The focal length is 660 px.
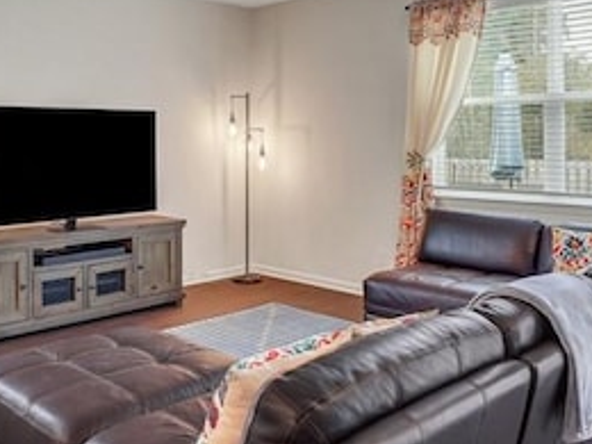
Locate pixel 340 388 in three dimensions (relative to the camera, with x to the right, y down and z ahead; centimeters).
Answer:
(8, 33, 143)

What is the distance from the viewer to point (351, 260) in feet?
19.1

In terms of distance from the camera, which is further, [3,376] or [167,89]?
[167,89]

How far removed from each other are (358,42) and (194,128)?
167cm

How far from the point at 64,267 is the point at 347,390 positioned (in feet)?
11.6

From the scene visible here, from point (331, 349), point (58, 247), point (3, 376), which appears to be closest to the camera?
point (331, 349)

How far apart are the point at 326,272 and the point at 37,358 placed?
3.64 meters

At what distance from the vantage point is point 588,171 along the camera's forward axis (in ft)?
15.1

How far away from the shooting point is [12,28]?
15.0 ft

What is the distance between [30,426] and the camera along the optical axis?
2208 millimetres

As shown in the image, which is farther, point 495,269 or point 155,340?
point 495,269

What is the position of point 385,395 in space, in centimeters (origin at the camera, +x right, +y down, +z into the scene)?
(18, 35, 149)

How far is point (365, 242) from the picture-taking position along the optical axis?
5.71 m

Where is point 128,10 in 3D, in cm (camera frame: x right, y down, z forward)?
(-143, -180, 531)

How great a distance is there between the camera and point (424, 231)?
16.2ft

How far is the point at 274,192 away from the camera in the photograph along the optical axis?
640cm

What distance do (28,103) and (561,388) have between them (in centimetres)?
408

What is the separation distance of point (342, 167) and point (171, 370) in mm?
3466

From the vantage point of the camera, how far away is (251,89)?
6.41 metres

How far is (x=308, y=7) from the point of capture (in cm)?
587

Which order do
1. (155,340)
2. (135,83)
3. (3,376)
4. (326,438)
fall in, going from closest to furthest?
(326,438), (3,376), (155,340), (135,83)

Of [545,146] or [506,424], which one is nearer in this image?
[506,424]

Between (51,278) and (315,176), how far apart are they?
254 centimetres
